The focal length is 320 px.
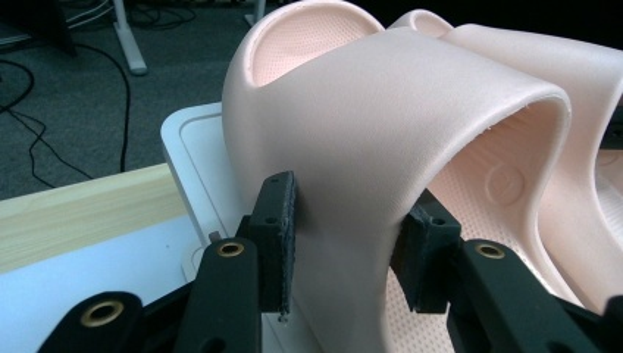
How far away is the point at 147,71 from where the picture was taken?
148.8 cm

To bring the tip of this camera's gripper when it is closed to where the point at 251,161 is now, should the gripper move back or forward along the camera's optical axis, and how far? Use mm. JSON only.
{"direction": "forward", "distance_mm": 34}

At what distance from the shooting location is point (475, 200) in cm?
17.0

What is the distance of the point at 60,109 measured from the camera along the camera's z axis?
1230 mm

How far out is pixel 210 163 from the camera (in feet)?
0.55

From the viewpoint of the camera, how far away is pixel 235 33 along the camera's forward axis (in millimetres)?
1894

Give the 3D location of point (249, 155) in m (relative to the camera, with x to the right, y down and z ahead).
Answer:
(-0.029, -0.010, 0.149)

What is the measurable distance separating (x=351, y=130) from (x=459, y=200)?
0.350ft

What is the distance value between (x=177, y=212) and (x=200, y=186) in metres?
0.22

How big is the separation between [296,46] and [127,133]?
4.144ft

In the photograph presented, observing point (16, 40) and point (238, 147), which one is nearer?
point (238, 147)

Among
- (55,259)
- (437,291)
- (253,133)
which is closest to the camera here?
(437,291)

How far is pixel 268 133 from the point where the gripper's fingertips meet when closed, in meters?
0.05

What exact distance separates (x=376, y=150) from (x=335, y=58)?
59 millimetres

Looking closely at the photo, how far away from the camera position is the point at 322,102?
111 millimetres

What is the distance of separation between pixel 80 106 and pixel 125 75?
0.26m

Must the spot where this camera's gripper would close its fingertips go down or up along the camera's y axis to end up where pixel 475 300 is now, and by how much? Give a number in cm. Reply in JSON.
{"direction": "down", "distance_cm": 1.8}

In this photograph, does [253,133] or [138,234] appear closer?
[253,133]

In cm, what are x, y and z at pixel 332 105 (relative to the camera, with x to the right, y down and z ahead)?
(0.8, -2.3, 10.6)

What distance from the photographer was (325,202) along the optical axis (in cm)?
9.7

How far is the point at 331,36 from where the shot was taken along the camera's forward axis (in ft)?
0.62

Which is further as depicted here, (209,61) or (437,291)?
(209,61)

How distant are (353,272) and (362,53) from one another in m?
0.08

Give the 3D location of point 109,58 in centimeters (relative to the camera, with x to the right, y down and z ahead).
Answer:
(-94.2, -55.3, 148.3)

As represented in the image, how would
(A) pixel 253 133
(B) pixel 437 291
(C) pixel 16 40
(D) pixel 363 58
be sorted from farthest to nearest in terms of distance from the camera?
(C) pixel 16 40, (A) pixel 253 133, (D) pixel 363 58, (B) pixel 437 291

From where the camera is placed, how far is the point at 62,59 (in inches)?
55.35

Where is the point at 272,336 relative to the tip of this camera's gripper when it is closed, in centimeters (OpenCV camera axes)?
(-2.4, 5.2, 0.4)
